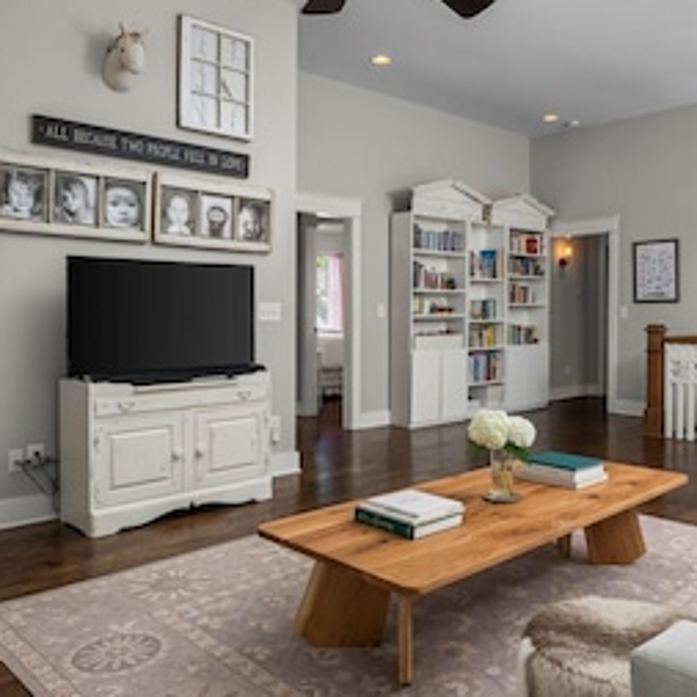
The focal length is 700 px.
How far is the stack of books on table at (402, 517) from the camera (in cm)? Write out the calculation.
Opposite edges: (362, 500), (458, 525)
True size: about 32.8 cm
Size in pixels = sqrt((458 - 362)^2 + (525 - 500)^2) = 99 px
Distance = focal length * true size / size in pixels = 700 * 32.8 / 99 = 231.9 cm
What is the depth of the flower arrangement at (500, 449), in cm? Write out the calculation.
Opposite edges: (501, 409), (501, 504)
True size: about 34.8 cm
Size in pixels = 504 - 409 = 95 px
Distance = focal length * true size / size in pixels = 700 * 34.8 / 95 = 256.4 cm
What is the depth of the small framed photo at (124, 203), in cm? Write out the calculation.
Opposite edges: (124, 178), (124, 232)
True size: about 30.2 cm
Size in pixels = 232 - 178 = 54 px
Distance = focal length * true size / size in pixels = 700 * 30.2 / 54 = 391.5 cm
